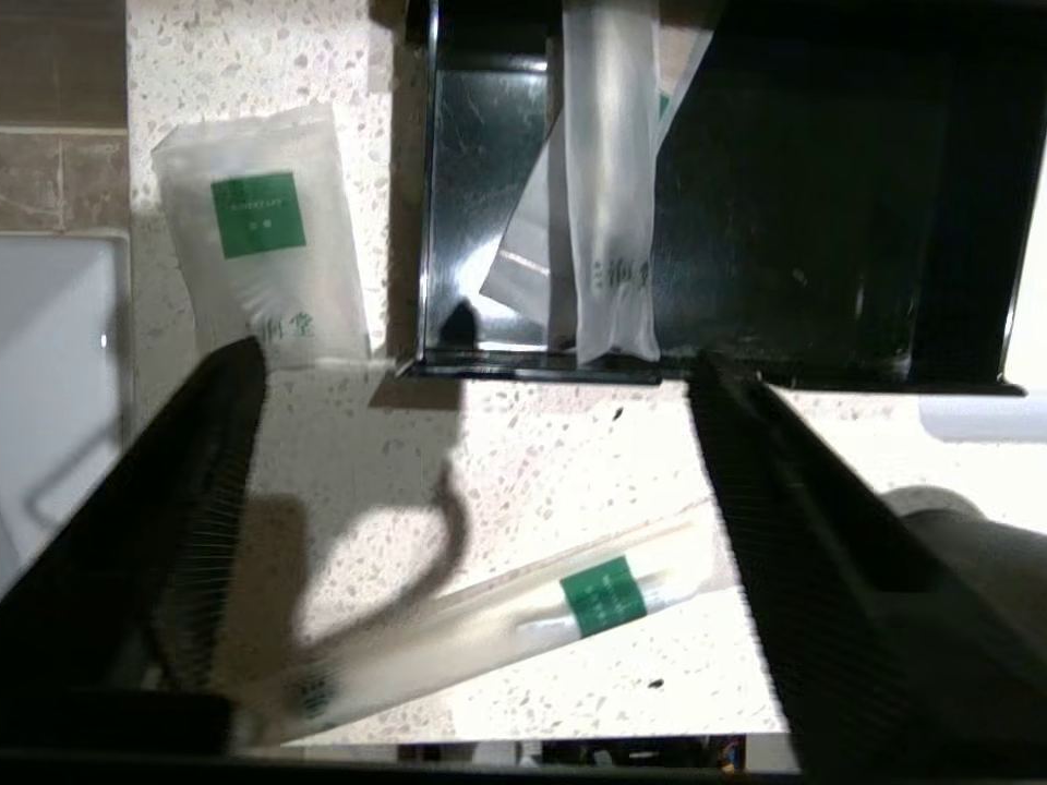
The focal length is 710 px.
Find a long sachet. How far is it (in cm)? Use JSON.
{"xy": [585, 599], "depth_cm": 28.2}
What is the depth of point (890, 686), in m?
0.069
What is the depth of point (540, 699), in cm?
30.1
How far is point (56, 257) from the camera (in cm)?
49.1
